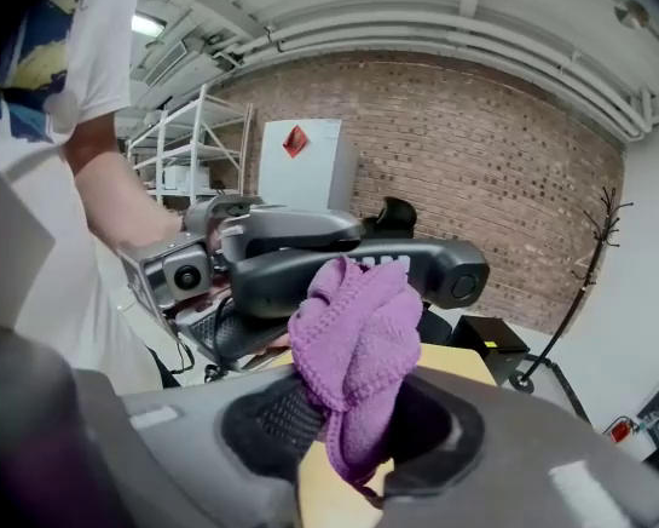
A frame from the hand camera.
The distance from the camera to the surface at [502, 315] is 120.9 centimetres.
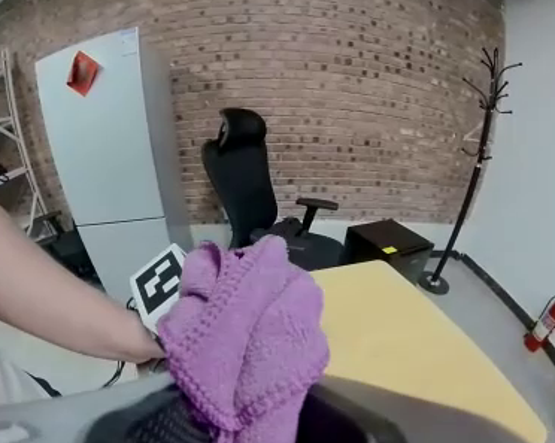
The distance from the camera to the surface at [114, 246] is 98.9 centimetres.
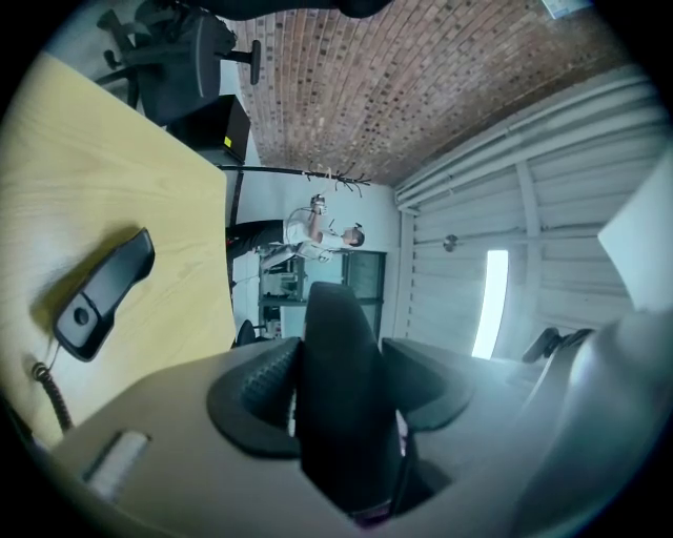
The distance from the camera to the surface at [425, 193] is 177.2 centimetres.
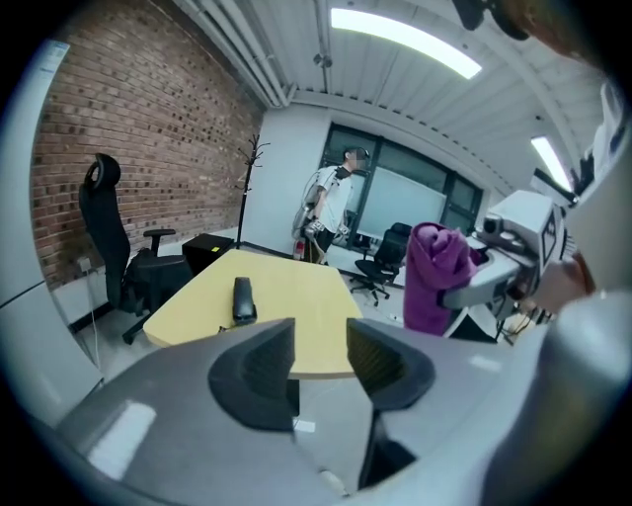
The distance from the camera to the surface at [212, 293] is 38.5 centimetres.
